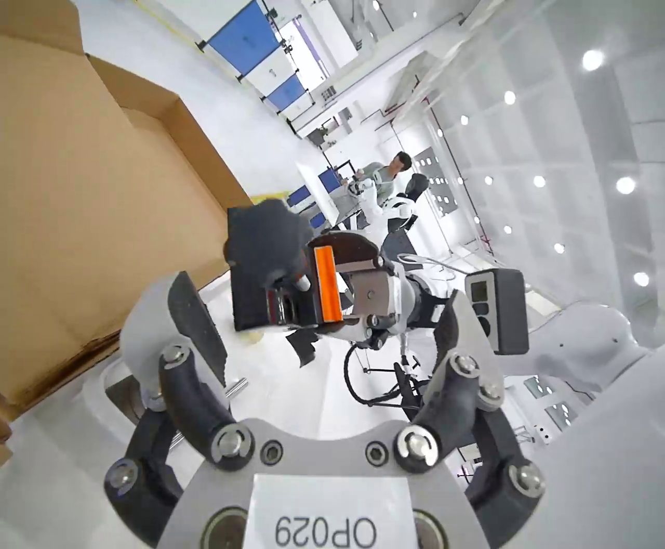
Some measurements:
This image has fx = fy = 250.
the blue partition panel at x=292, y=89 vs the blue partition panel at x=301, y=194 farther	blue partition panel at x=292, y=89
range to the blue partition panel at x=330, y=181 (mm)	3321
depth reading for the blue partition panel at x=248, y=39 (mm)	3811
